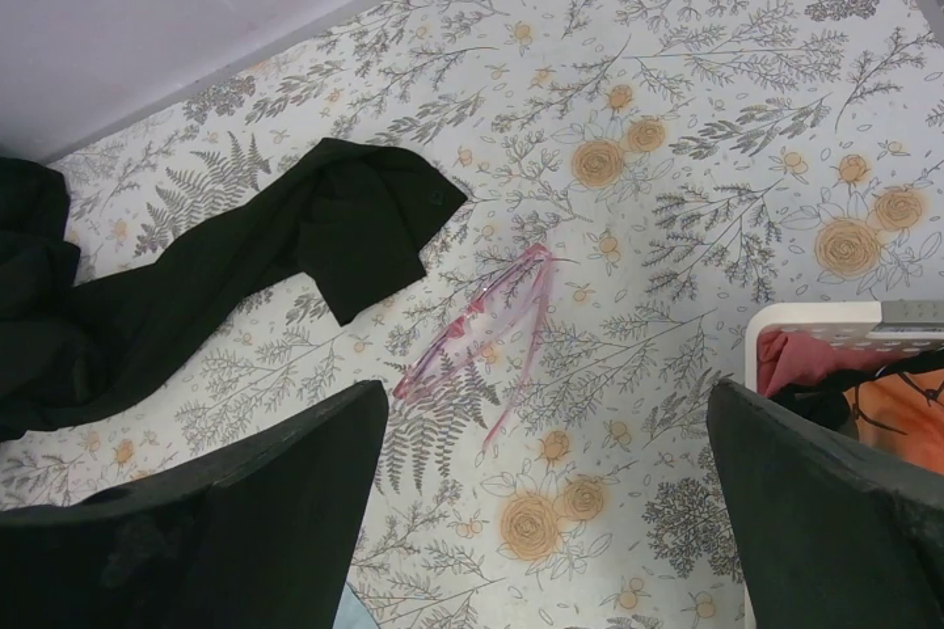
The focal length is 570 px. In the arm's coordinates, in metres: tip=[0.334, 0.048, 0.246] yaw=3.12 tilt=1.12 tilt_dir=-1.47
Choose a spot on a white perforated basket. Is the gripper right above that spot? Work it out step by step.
White perforated basket: at (883, 326)
Where the gripper would land: (637, 427)
Error right in the picture: about 0.131 m
Error up in the picture: about 0.044 m
Picture right, in the arm's axes = (cos(yaw), sin(yaw)) = (cos(3.12), sin(3.12)) = (-1.000, 0.022)
Picture up, in the arm's axes = (-sin(yaw), cos(yaw)) = (-0.022, -1.000)
Move = error right * picture right + error up * picture up = 0.131 * (-1.000, 0.022) + 0.044 * (-0.022, -1.000) = (-0.132, -0.041) m
Goal = tip + move = (0.334, 0.048) + (-0.132, -0.041) = (0.202, 0.007) m
Length of the move = sqrt((-0.132)^2 + (-0.041)^2) = 0.138 m
Lined up (within 0.02 m)? 0.138 >= 0.02, so no
